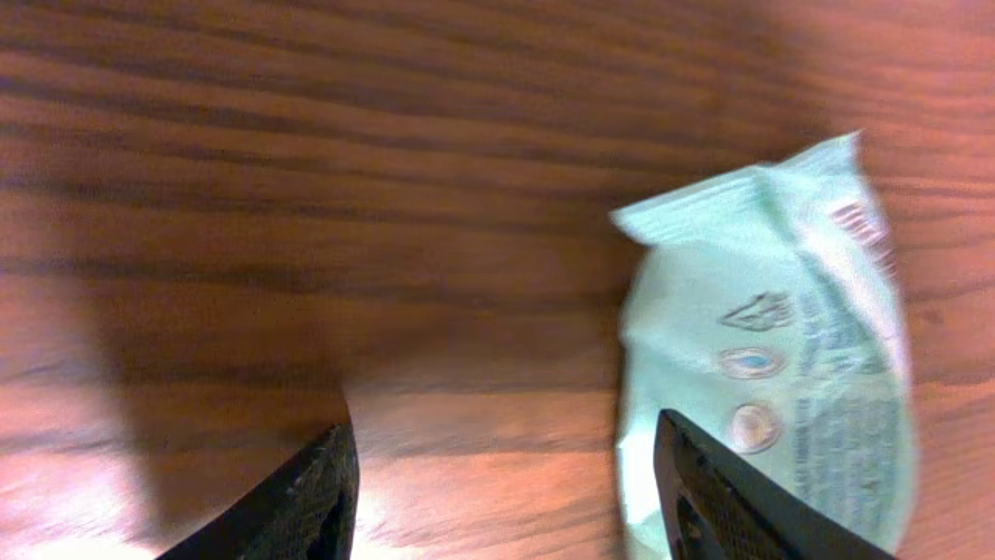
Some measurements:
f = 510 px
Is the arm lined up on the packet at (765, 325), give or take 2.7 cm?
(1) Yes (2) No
(2)
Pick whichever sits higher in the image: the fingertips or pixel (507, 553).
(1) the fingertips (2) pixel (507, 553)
(1)
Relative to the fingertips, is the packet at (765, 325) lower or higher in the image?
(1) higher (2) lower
(1)
